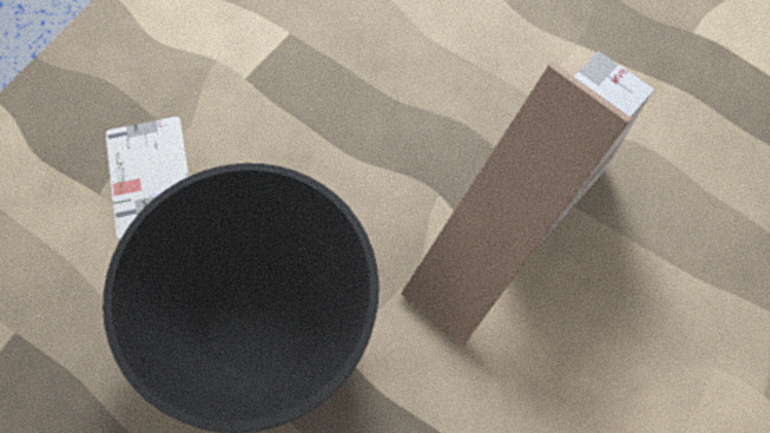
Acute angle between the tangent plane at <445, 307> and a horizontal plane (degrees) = 53°
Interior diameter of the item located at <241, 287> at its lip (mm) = 146 millimetres
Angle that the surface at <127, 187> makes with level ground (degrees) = 0°
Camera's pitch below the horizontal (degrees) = 68°
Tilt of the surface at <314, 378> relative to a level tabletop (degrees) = 57°
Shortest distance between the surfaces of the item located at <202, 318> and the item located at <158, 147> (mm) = 36 millimetres
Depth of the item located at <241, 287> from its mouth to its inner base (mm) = 80 millimetres
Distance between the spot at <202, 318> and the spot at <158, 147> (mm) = 134 millimetres
